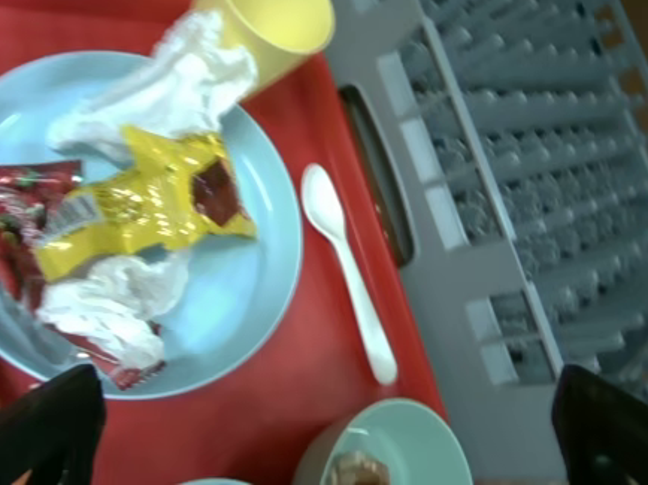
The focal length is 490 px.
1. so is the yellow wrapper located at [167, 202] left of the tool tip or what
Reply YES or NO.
YES
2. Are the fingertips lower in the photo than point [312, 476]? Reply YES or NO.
NO
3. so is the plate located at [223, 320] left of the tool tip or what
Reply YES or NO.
YES
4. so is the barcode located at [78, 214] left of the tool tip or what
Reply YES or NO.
YES
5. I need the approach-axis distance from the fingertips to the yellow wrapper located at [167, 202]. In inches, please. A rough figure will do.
4
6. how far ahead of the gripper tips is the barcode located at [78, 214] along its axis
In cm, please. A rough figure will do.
12
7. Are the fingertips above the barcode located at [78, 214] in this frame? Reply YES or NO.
NO
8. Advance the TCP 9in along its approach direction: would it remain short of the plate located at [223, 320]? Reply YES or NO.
NO
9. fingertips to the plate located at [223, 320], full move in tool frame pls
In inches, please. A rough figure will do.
2 to the left, 4 down, 6 forward
